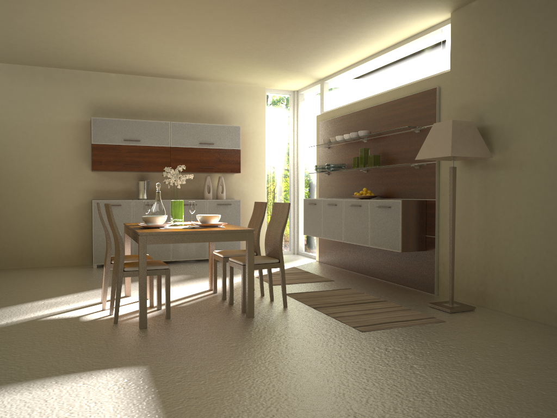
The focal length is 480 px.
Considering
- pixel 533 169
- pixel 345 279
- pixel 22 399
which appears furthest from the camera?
pixel 345 279

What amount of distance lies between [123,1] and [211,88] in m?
3.42

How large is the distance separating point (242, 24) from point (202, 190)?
3377mm

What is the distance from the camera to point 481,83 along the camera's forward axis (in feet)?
15.4

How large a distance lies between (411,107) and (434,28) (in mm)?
893

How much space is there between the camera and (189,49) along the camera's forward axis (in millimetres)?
6325

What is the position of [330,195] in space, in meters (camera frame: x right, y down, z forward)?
(0.80, -0.21, 7.43)

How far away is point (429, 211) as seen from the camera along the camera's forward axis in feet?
17.5

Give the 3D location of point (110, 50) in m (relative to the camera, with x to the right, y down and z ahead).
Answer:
(-2.21, -2.09, 6.35)

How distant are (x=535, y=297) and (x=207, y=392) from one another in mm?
3000

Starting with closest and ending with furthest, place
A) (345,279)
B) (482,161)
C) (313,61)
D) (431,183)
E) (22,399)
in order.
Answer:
(22,399)
(482,161)
(431,183)
(345,279)
(313,61)

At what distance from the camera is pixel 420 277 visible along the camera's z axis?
5.49 m

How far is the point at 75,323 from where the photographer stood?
13.5ft

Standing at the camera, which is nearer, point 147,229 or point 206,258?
point 147,229

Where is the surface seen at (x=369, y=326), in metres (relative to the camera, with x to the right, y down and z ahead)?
(0.75, 0.97, 4.01)

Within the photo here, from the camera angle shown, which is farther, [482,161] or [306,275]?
[306,275]

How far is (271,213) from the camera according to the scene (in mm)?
8757

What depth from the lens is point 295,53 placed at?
21.3 feet

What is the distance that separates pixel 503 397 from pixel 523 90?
2787 millimetres

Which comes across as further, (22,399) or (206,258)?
(206,258)

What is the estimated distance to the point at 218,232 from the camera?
4171mm

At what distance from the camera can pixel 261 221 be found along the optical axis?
5.19 metres

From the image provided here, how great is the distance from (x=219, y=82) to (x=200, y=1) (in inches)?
134
